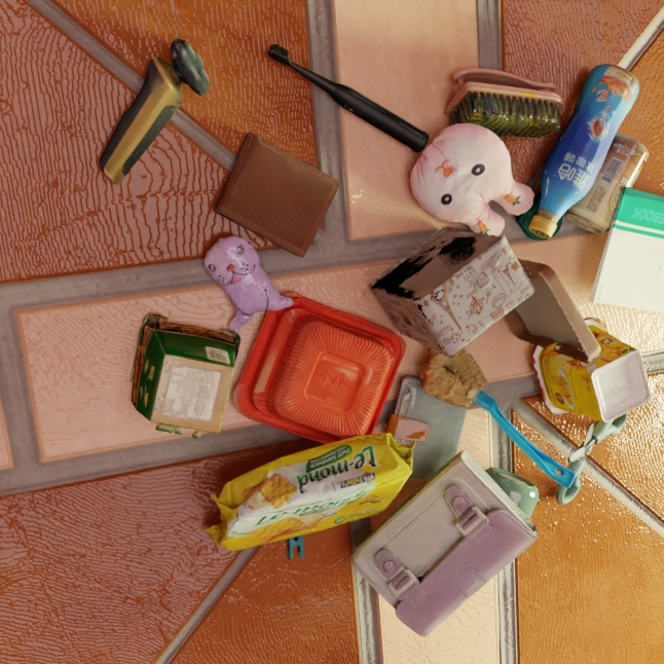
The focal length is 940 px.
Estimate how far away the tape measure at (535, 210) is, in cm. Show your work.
Opposite edges: (532, 205), (559, 232)
Real span ≈ 4.8 cm
Span in the image = √((559 - 532)² + (232 - 205)²) = 38 px
Depth = focal length · real span / span in the image = 940 · 4.8 / 38 = 118.7 cm
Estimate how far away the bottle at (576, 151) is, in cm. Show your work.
Opposite edges: (622, 67), (537, 239)
Real span ≈ 23.5 cm
Span in the image = √((622 - 537)² + (239 - 67)²) = 192 px
Depth = focal length · real span / span in the image = 940 · 23.5 / 192 = 115.1 cm
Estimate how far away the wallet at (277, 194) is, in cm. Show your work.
Opposite edges: (231, 170), (323, 219)
Real span ≈ 12.1 cm
Span in the image = √((323 - 231)² + (219 - 170)²) = 104 px
Depth = focal length · real span / span in the image = 940 · 12.1 / 104 = 109.4 cm
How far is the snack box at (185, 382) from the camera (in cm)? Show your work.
Opposite edges: (192, 325), (169, 433)
Real span ≈ 12.4 cm
Span in the image = √((192 - 169)² + (433 - 325)²) = 110 px
Depth = focal length · real span / span in the image = 940 · 12.4 / 110 = 106.0 cm
